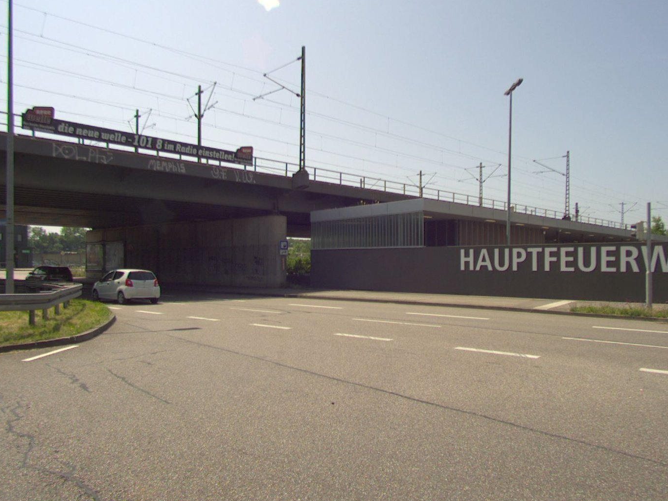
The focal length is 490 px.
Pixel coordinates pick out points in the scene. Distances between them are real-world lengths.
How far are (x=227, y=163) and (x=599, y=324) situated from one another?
2114 centimetres

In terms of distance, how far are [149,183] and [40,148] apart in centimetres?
631

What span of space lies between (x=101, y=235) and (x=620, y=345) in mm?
47112

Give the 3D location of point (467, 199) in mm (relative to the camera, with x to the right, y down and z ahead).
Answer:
(12631, -4631, 46319)

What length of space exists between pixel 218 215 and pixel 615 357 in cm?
2984

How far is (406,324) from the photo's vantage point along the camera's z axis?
14.0 meters

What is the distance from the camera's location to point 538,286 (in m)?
22.0

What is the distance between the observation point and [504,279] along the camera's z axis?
23016mm

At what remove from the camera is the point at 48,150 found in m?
22.2

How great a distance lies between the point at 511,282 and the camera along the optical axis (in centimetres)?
2278

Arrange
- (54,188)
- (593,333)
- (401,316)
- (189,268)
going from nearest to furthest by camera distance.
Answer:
(593,333)
(401,316)
(54,188)
(189,268)

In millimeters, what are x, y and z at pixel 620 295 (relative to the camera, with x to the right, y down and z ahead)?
(11603, 1769, 19834)

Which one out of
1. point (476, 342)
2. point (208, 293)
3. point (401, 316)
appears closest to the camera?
point (476, 342)

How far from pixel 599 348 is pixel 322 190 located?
25.6 metres

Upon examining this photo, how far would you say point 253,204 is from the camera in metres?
32.4

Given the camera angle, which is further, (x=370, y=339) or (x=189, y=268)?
(x=189, y=268)

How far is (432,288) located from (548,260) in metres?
5.94

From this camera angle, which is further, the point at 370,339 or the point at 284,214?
the point at 284,214

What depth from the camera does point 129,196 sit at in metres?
26.8

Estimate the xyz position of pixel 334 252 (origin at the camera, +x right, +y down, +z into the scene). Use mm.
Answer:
(16, 116, 29774)

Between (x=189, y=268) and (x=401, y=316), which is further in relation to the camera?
(x=189, y=268)

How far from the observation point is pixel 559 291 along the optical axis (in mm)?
21419

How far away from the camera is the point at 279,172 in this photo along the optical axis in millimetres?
31249
